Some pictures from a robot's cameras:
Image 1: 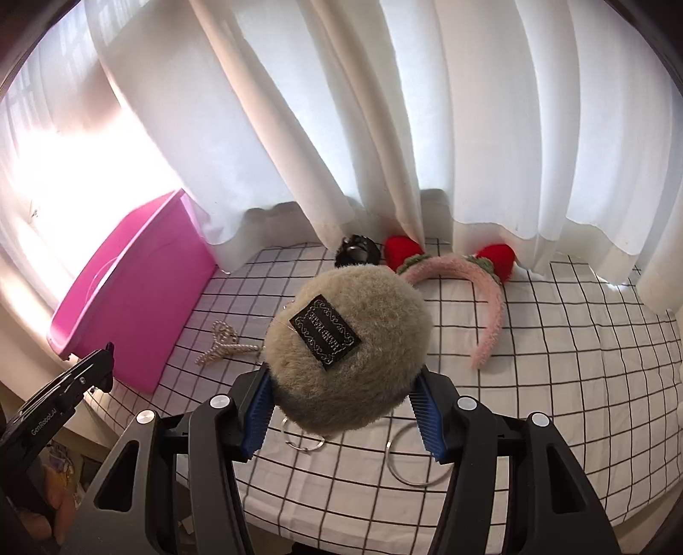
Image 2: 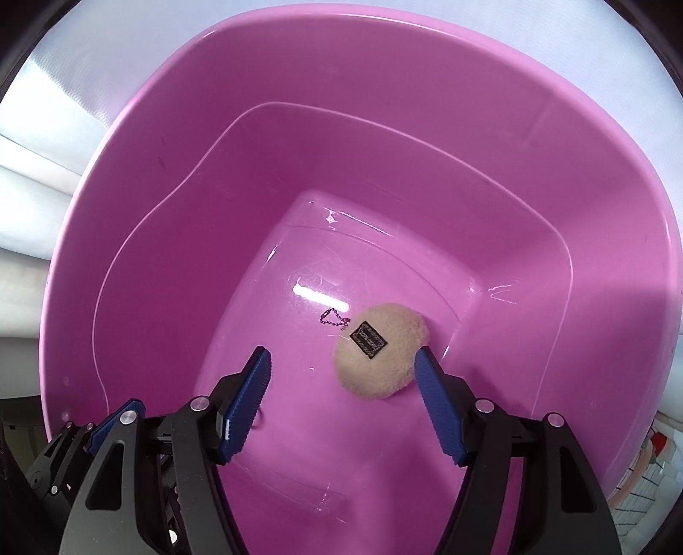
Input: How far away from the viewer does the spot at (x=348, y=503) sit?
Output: 20.4 centimetres
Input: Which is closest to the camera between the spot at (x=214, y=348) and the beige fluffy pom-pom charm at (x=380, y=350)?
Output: the beige fluffy pom-pom charm at (x=380, y=350)
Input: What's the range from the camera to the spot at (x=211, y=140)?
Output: 13.0 centimetres
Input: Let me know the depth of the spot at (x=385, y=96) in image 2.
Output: 9.6 centimetres
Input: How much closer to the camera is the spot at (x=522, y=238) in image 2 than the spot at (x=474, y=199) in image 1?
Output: 15.7 centimetres
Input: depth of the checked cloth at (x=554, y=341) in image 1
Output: 24.4 centimetres
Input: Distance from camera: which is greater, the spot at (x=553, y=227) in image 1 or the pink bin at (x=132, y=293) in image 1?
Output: the pink bin at (x=132, y=293) in image 1
